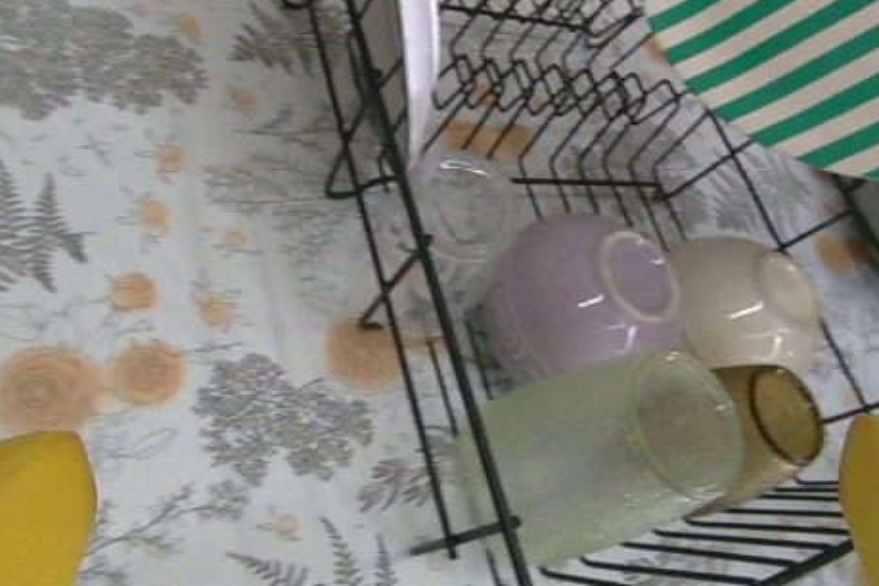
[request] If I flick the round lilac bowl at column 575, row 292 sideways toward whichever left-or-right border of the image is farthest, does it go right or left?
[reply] left
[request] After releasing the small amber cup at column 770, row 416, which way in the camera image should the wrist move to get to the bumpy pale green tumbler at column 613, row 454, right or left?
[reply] left
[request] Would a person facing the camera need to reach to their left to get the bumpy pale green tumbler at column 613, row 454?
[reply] yes
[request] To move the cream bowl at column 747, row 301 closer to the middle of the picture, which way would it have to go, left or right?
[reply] left
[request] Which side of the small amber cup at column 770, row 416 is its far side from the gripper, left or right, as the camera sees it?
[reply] right
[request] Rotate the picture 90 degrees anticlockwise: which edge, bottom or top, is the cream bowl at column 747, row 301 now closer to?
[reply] top
